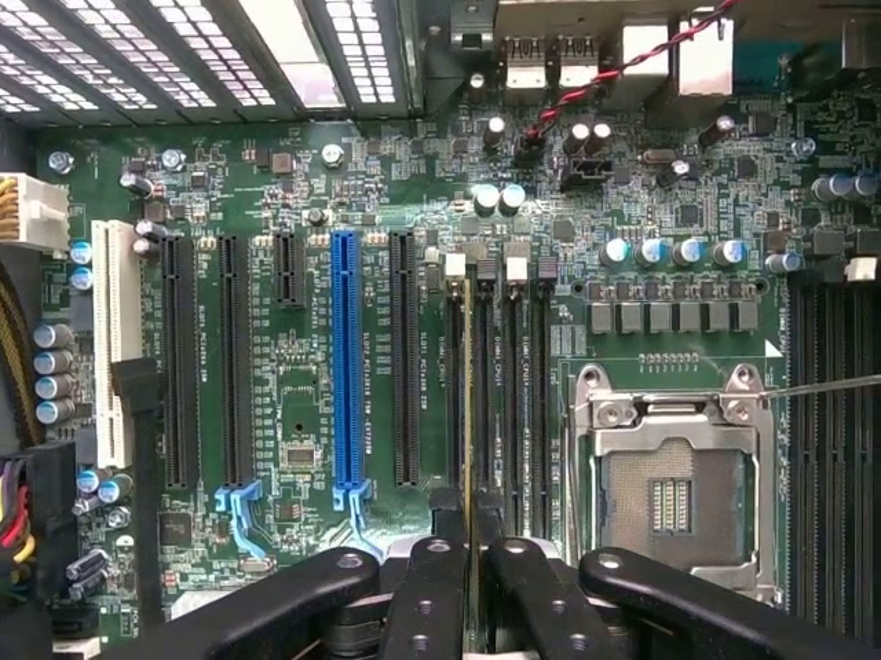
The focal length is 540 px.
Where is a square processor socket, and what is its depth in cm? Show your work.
Position in the image: (680, 461)
Edges: (573, 481), (774, 481)
Size in pixels = 774 − 573 = 201 px
True size ≈ 7.4 cm
Depth = focal length × true size ÷ size in pixels = 540 × 7.4 ÷ 201 = 19.9 cm
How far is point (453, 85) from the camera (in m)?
0.196
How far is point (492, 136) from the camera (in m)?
0.190
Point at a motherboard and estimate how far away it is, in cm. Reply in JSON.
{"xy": [380, 312], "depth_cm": 19.9}
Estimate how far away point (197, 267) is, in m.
0.199
